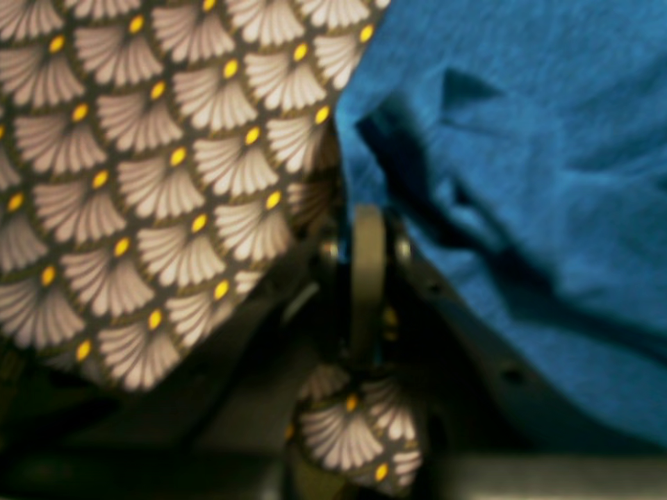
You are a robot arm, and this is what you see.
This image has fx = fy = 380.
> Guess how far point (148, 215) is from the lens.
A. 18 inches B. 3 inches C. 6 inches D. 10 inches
C
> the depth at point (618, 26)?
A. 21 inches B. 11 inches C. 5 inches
C
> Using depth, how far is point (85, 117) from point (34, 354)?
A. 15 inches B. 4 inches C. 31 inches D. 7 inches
B
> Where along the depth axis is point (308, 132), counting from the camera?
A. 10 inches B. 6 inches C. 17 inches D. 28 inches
B
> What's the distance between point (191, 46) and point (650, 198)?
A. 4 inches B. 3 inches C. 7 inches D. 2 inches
C
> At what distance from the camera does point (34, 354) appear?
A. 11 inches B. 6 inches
B
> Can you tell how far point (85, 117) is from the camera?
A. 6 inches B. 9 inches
A
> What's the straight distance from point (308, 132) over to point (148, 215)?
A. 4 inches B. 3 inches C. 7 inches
B
